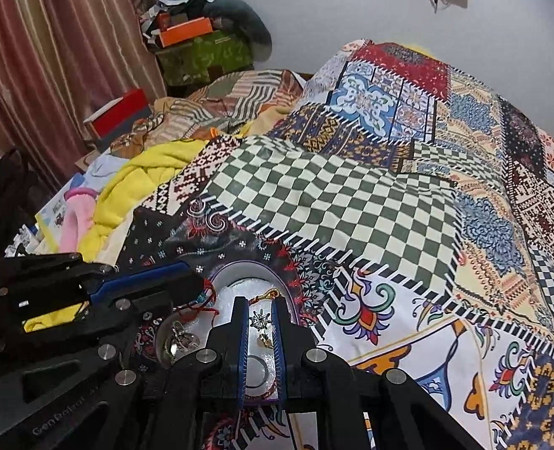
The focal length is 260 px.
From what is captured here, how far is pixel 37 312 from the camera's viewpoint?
0.270 ft

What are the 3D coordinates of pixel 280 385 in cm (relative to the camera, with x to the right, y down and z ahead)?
(0.2, 5.0, 7.0)

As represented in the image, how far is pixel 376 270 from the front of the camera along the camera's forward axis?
17.8cm

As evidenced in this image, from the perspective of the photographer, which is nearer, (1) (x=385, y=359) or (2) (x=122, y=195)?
(1) (x=385, y=359)

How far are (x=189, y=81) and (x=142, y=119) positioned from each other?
31.52 inches

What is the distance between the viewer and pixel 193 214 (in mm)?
231

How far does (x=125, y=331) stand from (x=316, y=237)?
161 millimetres

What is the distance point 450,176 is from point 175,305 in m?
0.348

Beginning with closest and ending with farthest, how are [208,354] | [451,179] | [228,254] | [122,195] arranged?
[208,354] → [228,254] → [451,179] → [122,195]

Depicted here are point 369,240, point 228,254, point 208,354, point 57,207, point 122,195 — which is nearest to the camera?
point 208,354

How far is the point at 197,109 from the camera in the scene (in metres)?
0.767

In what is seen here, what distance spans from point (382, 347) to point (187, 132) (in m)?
0.710

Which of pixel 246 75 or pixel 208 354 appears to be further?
pixel 246 75

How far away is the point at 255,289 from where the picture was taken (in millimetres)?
177

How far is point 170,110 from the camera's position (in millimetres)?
777

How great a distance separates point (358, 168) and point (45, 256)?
0.937 ft

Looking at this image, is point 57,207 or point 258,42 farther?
point 258,42

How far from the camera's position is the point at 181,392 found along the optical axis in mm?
57

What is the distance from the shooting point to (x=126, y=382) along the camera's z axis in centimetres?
5.5

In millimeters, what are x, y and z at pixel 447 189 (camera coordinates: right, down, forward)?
(214, -47, 271)

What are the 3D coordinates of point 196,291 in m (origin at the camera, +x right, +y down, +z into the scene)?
(-0.042, 0.035, 0.128)

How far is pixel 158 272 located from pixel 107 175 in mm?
636

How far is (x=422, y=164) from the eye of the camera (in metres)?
0.322
